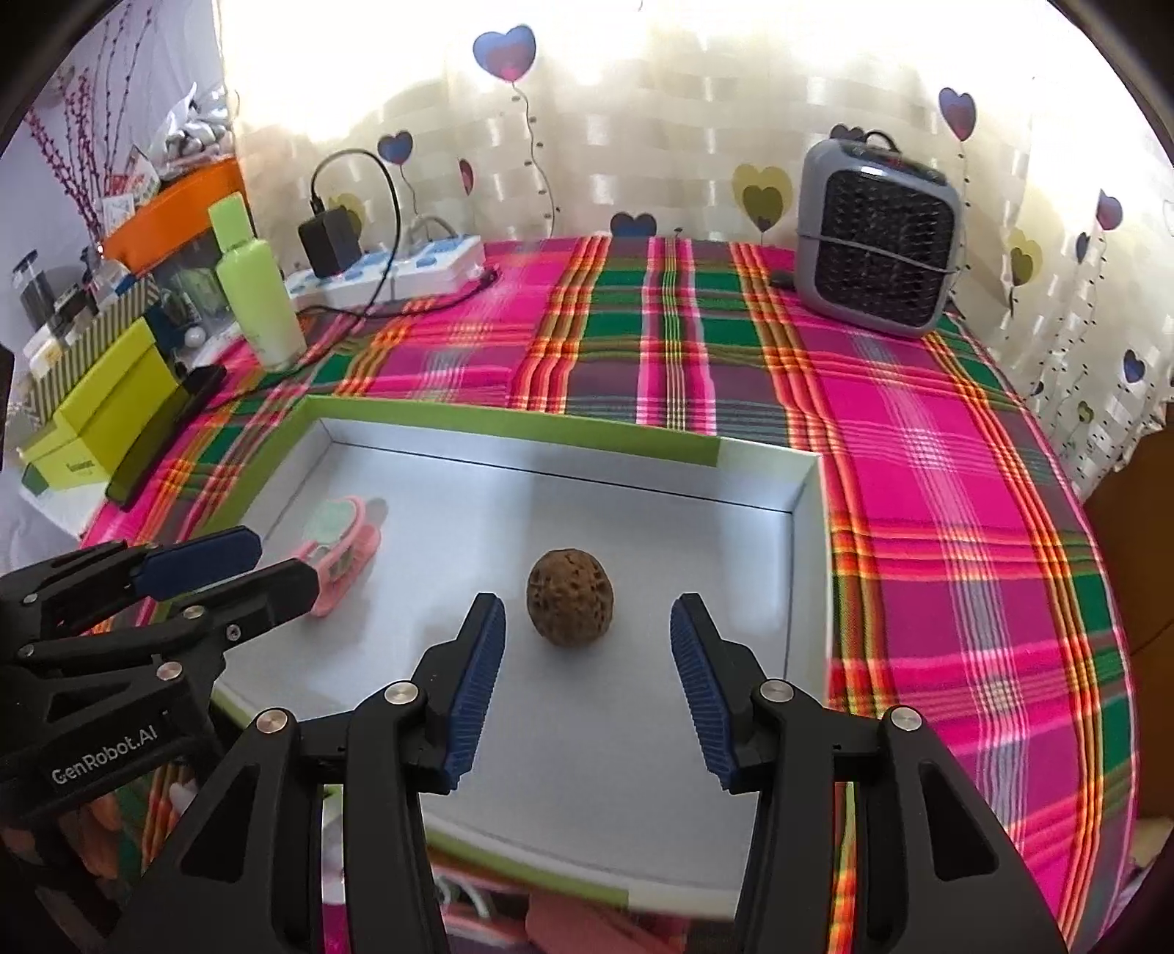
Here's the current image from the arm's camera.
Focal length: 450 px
the walnut at [569, 588] grip opening = 2.7 cm
distance camera to the grey heater at [878, 216] = 19.9 cm
the walnut at [569, 588] distance from viewpoint = 13.4 cm
